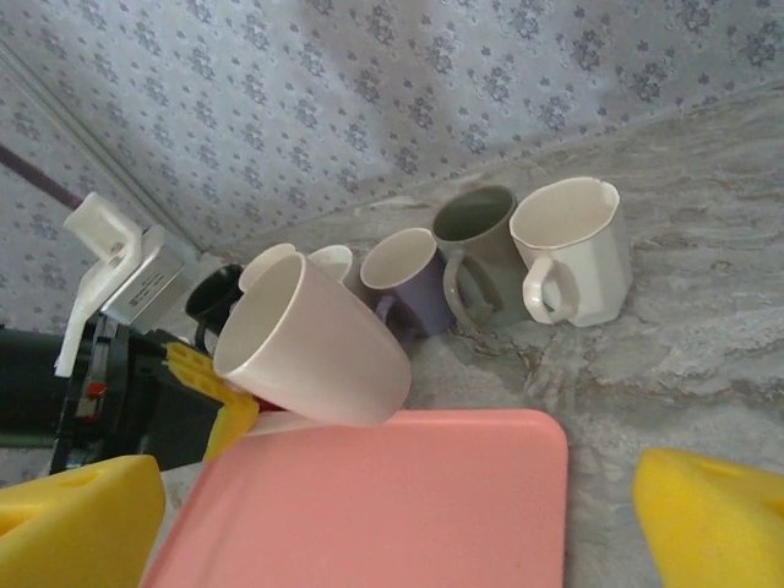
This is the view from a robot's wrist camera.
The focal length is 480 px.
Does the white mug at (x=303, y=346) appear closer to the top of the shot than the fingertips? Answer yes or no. yes
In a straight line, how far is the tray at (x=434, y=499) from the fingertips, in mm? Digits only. 310
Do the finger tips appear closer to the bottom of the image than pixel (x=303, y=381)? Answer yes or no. yes
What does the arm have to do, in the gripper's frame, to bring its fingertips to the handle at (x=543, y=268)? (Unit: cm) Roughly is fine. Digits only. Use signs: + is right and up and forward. [11, -6, 26]
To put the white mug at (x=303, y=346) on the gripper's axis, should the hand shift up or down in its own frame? down
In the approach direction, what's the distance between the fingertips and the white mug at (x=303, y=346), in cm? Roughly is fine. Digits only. 15
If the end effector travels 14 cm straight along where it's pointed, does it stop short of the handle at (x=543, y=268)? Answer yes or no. yes
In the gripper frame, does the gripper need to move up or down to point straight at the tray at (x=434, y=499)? down
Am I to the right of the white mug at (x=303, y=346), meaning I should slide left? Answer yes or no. yes
